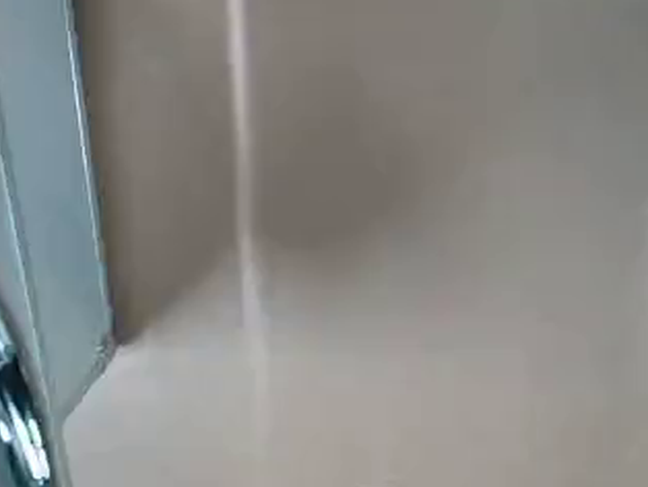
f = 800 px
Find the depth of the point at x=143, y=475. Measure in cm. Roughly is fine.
Around 45 cm.

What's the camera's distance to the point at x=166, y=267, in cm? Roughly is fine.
38 cm or so.

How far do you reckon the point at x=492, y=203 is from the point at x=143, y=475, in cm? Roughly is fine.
They're about 25 cm apart.

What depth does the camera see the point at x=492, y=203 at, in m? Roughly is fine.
I'd say 0.33 m.

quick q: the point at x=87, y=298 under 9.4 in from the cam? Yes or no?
No.

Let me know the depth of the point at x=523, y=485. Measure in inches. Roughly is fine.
15 in.

